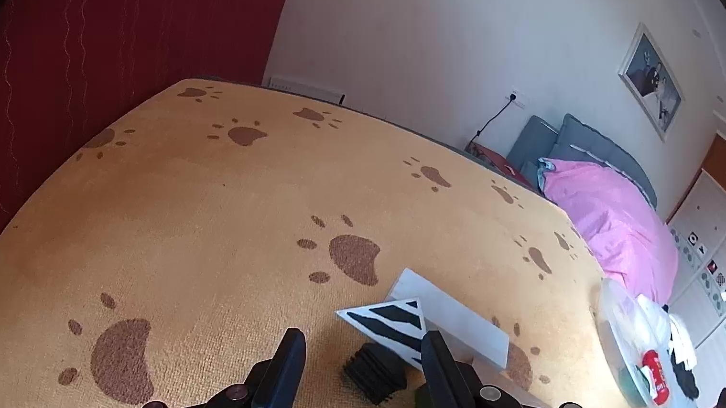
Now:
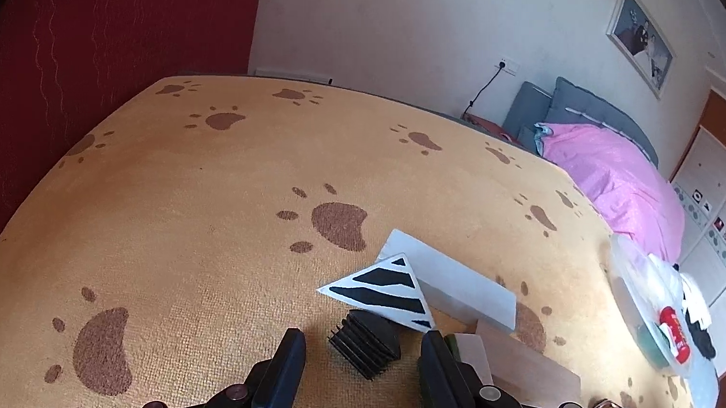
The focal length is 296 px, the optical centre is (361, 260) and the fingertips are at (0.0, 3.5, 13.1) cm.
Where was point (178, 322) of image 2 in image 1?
[201, 339]
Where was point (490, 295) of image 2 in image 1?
[486, 335]
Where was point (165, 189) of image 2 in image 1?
[186, 202]
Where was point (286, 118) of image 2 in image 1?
[305, 140]
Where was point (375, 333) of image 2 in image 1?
[384, 364]
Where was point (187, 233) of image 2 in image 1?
[210, 251]
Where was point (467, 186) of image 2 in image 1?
[471, 226]
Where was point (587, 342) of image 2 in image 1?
[570, 382]
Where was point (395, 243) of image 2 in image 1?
[406, 282]
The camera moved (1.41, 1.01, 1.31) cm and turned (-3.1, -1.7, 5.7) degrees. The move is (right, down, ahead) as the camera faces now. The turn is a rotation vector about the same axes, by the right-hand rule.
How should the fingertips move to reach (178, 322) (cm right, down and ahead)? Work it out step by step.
In image 1: (201, 339)
Lens distortion: too large to triangulate
Depth by eye ≈ 11.2 cm
Right of the camera ≈ -8.2 cm
Down from the camera ≈ 2.8 cm
From the fingertips = (right, down, depth) - fingertips = (-8.2, 2.8, 11.2) - (0.0, 3.5, 13.1) = (-8.2, -0.7, -1.9) cm
Between the fingers? no
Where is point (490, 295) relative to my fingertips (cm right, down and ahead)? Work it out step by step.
In image 1: (486, 335)
Lens distortion: too large to triangulate
Depth by eye ≈ 15.8 cm
Right of the camera ≈ 7.4 cm
Down from the camera ≈ 2.0 cm
From the fingertips = (right, down, depth) - fingertips = (7.4, 2.0, 15.8) - (0.0, 3.5, 13.1) = (7.4, -1.5, 2.7) cm
Between the fingers? no
